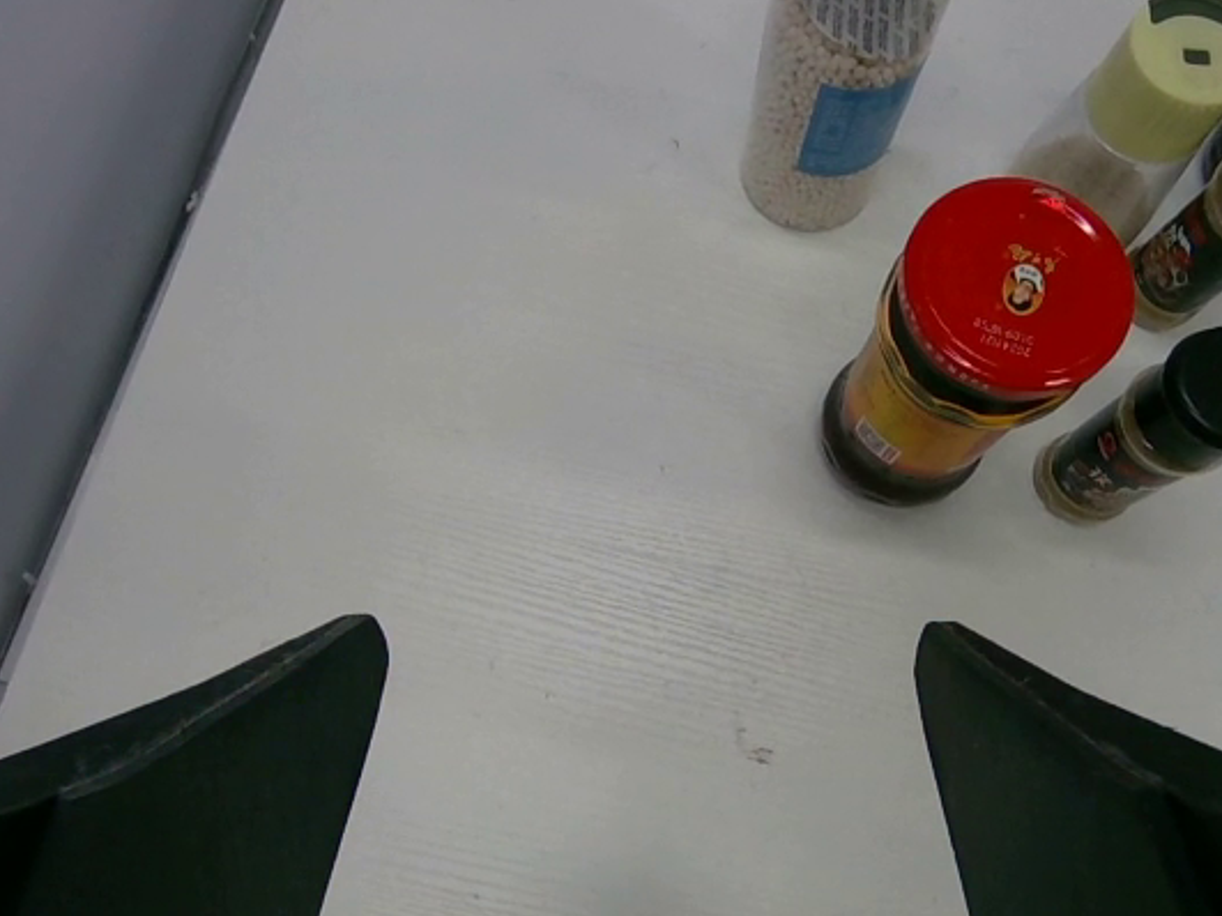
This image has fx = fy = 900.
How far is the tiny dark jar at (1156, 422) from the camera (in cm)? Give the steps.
Actual size ≈ 3.5 cm
Edges: (1136, 379), (1183, 477)
Apparent size = √((1183 - 1136)² + (477 - 379)²) = 109 px
Distance = focal length × actual size / apparent size = 900 × 3.5 / 109 = 28.9 cm
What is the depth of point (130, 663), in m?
0.34
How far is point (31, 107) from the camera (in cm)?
34.8
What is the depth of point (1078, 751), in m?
0.09
